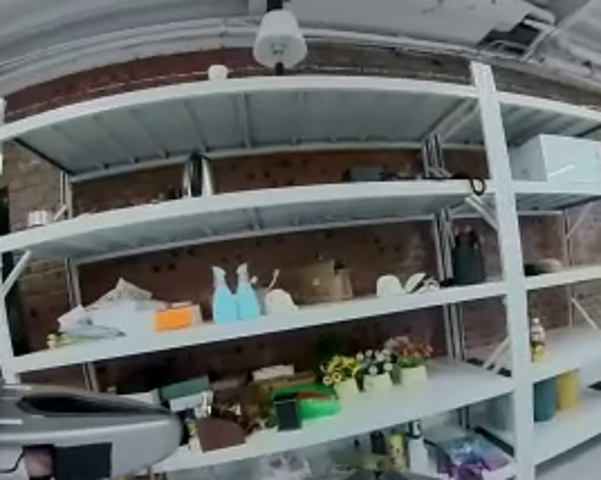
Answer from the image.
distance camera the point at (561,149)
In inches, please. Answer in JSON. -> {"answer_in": 52.1}
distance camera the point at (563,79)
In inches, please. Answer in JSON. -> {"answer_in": 83.2}
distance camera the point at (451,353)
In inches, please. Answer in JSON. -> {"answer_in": 64.8}
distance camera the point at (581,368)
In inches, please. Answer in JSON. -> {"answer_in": 69.3}
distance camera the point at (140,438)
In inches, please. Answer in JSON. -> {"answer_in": 6.1}
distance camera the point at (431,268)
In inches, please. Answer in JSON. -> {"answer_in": 70.8}
